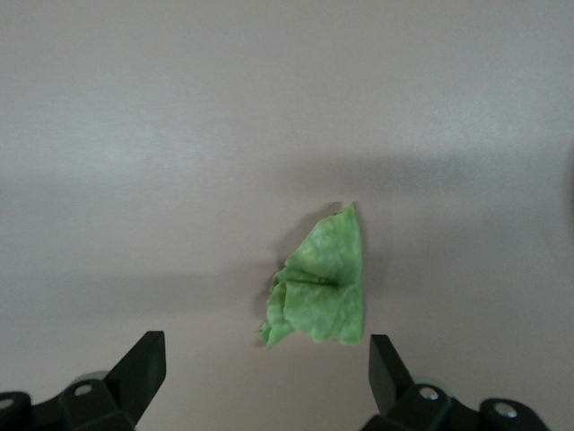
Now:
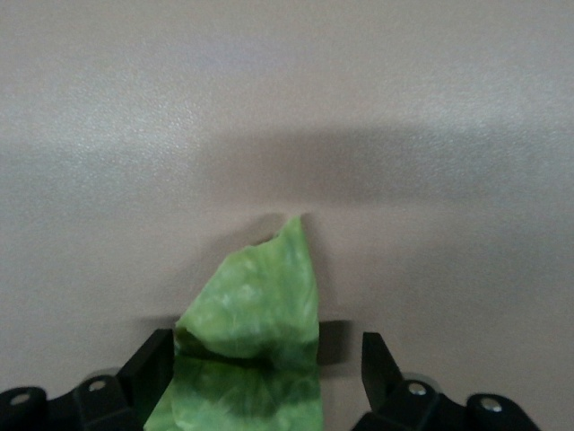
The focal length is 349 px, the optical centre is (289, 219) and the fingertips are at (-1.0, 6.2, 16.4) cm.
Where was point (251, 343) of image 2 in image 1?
[328, 267]
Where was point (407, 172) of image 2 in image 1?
[406, 180]
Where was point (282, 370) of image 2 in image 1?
[343, 284]
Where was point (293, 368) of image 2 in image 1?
[349, 282]
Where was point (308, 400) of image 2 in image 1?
[356, 301]
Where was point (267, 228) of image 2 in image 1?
[333, 209]
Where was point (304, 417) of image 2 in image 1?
[353, 311]
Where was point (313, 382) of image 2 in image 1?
[359, 291]
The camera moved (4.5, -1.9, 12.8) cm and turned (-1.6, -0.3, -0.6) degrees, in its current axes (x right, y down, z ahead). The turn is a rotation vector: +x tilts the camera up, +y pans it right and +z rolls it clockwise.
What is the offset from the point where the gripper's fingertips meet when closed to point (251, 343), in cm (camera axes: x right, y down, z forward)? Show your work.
In image 1: (328, 267)
Lens distortion: small
Without the rotation = (328, 267) rotated by (1.6, 0.3, 0.6) degrees = (329, 258)
Disparity in y = 258 − 343 = -85 px
Pixels from centre = 258 − 219 = 39 px
Depth = (focal length × move down − pixels from centre × move ahead) / disparity = (349 × (-1.9) − 39 × 12.8) / (-85) = (-663.1 − 499.2) / (-85) = -1162.3 / (-85) = 13.7 cm
Right of the camera = (x − centre x) × depth / focal length = (251 − 289) × 13.7 / 349 = -1.5 cm
Down from the camera = (y − centre y) × depth / focal length = (343 − 219) × 13.7 / 349 = 4.9 cm
Offset = (right, down, depth) − fingertips = (-1.5, 4.9, 13.7) − (-1.0, 6.2, 16.4) = (-0.5, -1.3, -2.7) cm
Would closing now pinch that exact spot? maybe
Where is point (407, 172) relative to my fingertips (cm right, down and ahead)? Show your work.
In image 1: (406, 180)
Lens distortion: small
Without the rotation = (406, 180) rotated by (1.6, 0.3, 0.6) degrees = (409, 171)
Disparity in x = 409 − 407 = 2 px, too small to triangulate
Estimated depth ≈ 14.6 cm
Right of the camera = (x − centre x) × depth / focal length = (407 − 289) × 14.6 / 349 = 4.9 cm
Down from the camera = (y − centre y) × depth / focal length = (172 − 219) × 14.6 / 349 = -2.0 cm
Offset = (right, down, depth) − fingertips = (4.9, -2.0, 14.6) − (-1.0, 6.2, 16.4) = (5.9, -8.2, -1.8) cm
Would closing now pinch that exact spot? no
